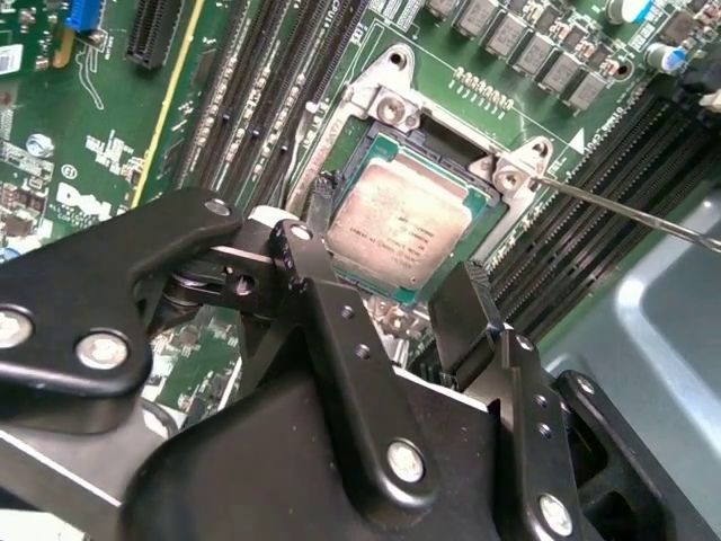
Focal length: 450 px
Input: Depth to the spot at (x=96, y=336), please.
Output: 6.1 centimetres, roughly.
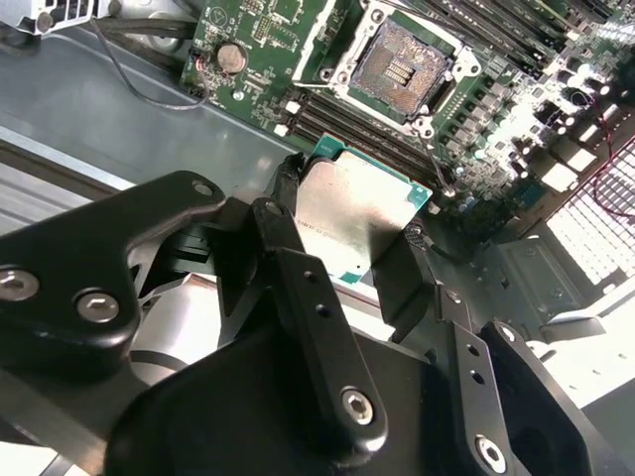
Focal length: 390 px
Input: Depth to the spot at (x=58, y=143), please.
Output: 18.5 centimetres, roughly.
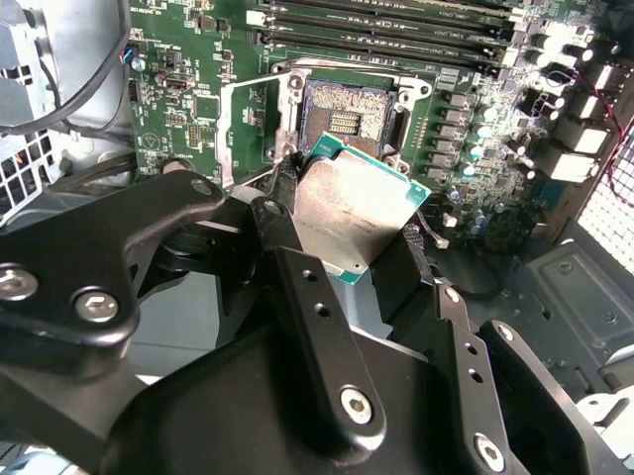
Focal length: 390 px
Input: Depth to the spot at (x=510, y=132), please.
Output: 26.7 centimetres, roughly.
